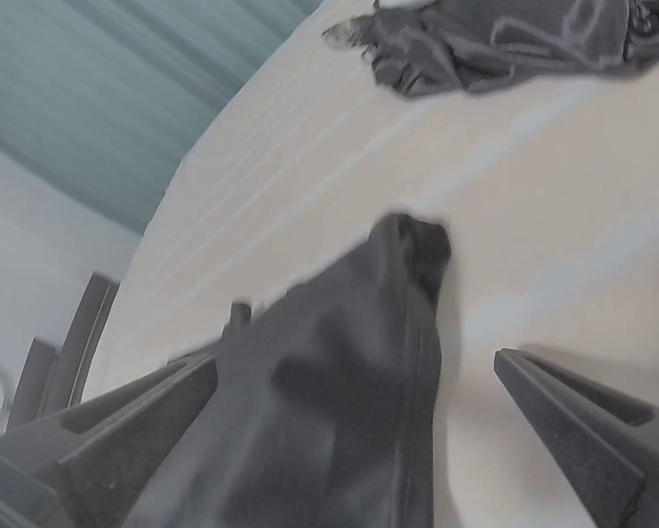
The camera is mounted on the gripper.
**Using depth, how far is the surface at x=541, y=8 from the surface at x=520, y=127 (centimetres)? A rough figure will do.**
6 centimetres

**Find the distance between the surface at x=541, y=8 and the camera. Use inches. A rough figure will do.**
4 inches

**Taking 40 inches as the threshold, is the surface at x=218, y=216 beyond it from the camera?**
nope

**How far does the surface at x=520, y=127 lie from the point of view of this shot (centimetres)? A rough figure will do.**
13 centimetres

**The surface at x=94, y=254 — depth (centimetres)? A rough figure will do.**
208 centimetres

